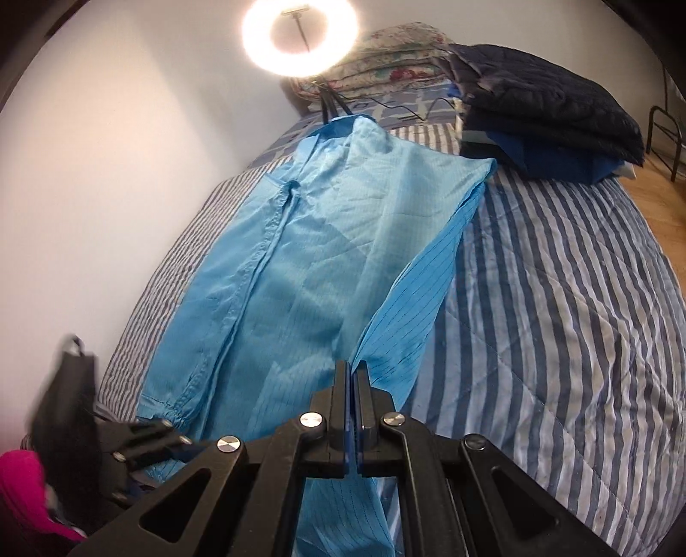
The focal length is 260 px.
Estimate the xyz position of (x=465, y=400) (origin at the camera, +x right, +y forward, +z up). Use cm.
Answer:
(10.5, 19.5, -8.9)

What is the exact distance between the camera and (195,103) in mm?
593

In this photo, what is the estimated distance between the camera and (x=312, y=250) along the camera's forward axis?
37.5 cm

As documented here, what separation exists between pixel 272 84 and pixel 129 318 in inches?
42.92

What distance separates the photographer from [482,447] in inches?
2.39

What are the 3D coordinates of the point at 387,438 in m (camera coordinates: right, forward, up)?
(0.015, 0.075, -0.045)

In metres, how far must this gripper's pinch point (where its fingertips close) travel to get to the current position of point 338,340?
0.141

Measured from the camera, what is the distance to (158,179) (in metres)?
0.555

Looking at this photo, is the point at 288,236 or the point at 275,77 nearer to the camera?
the point at 288,236

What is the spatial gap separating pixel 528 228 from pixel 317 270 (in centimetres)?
28.3

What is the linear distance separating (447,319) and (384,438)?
189 mm

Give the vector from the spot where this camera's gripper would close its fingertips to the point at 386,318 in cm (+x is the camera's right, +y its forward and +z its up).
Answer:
(2.5, 2.6, 2.3)

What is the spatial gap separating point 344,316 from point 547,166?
37.5 cm

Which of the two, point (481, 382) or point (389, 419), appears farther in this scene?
point (481, 382)

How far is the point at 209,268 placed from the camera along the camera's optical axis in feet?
1.438

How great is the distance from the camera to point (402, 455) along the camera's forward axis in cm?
6.6

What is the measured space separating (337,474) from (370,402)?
0.030 metres

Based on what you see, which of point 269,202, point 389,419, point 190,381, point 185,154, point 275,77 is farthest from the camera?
point 275,77

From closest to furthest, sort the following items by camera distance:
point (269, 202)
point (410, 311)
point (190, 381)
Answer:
point (410, 311), point (190, 381), point (269, 202)

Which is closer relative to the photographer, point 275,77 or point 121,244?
point 121,244

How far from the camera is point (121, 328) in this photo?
0.496 meters

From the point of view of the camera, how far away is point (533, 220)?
0.876 ft

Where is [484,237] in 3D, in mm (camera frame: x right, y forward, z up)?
(172, 280, 71)

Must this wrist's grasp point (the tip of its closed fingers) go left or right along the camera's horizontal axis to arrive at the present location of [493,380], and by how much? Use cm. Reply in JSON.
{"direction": "right", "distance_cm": 13.1}

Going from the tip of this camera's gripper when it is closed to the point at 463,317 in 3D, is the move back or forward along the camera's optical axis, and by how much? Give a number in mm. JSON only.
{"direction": "forward", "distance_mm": 108}

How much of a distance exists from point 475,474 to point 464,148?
0.473 metres

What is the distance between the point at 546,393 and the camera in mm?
167
